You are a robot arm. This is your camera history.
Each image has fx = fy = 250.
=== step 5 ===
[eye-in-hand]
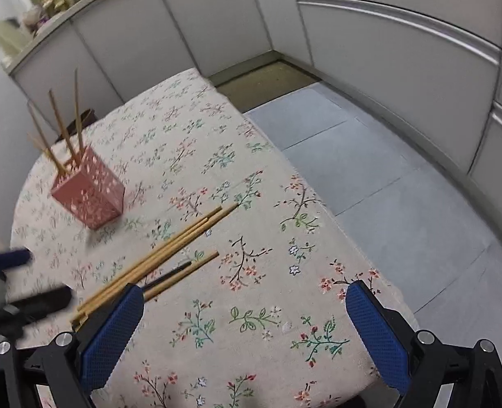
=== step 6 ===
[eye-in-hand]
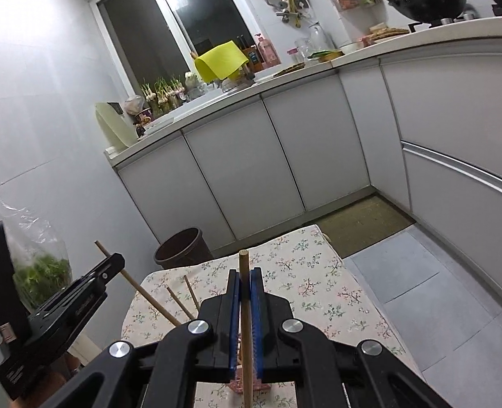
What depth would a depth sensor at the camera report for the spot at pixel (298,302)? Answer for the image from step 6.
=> Around 51.3 centimetres
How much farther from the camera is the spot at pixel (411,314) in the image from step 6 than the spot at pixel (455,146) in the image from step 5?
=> 19.3 centimetres
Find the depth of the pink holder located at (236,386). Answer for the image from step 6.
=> Around 34.8 centimetres
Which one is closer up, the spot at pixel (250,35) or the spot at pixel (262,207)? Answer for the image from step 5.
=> The spot at pixel (262,207)
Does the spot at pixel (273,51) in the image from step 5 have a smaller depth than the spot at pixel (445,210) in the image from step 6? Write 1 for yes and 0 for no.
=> 0
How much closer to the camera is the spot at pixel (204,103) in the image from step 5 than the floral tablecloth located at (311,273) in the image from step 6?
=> 11.7 centimetres
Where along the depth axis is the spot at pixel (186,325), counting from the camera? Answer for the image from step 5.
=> Around 20.9 centimetres
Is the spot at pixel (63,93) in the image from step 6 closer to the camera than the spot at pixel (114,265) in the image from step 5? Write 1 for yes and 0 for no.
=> 0
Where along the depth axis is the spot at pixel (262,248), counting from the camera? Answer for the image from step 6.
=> Around 74.5 centimetres
